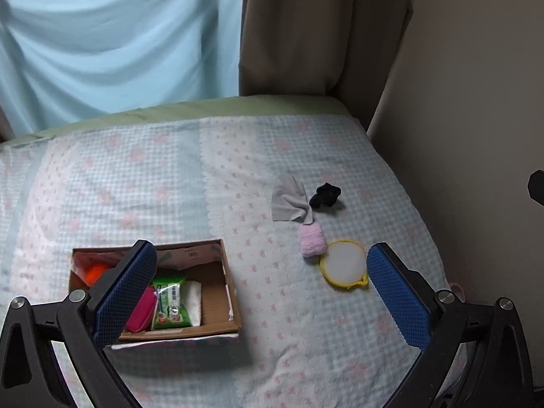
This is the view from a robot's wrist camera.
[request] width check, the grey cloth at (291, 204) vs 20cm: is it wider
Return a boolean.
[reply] False
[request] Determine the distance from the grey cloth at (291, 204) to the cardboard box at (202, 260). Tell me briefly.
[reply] Just about 24.9cm.
